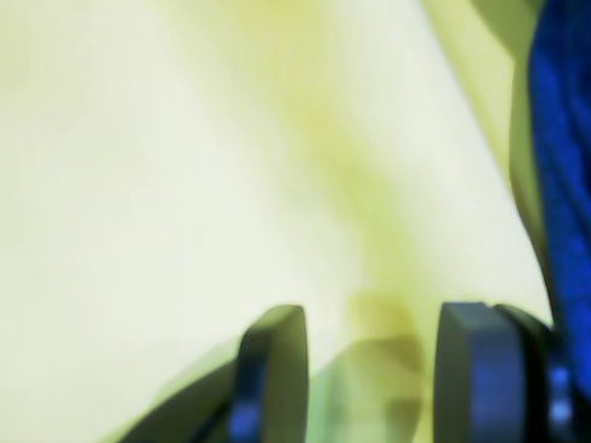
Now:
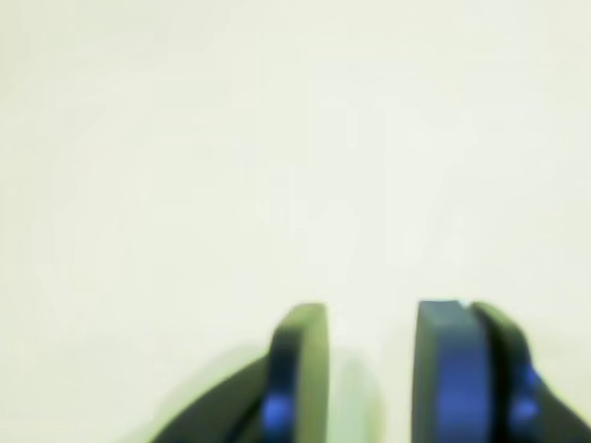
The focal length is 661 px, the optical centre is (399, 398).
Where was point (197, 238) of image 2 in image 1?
out of view
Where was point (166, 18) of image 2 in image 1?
out of view
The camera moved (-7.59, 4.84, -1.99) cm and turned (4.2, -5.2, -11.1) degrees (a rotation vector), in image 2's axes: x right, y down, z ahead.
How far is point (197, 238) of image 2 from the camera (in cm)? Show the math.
In image 1: out of view, so can't triangulate
Depth: about 13.6 cm
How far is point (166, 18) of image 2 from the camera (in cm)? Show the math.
In image 1: out of view, so can't triangulate
Depth: about 13.2 cm
